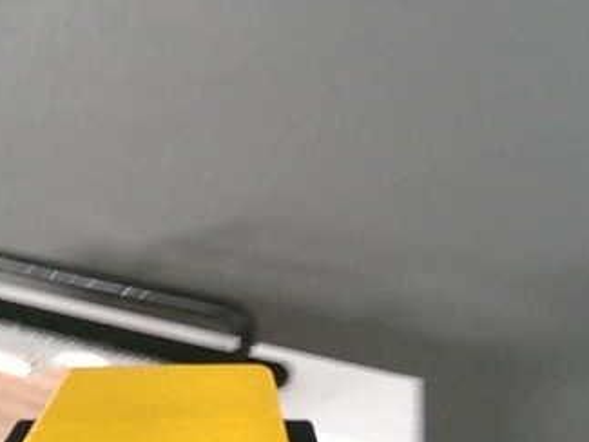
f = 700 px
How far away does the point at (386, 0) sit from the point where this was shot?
about 16.9 in
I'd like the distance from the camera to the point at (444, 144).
about 17.6 in
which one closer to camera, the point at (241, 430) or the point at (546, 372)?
the point at (241, 430)
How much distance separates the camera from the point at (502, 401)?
about 18.9 in
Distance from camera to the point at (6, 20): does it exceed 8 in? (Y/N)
Y
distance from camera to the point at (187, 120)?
about 18.2 in
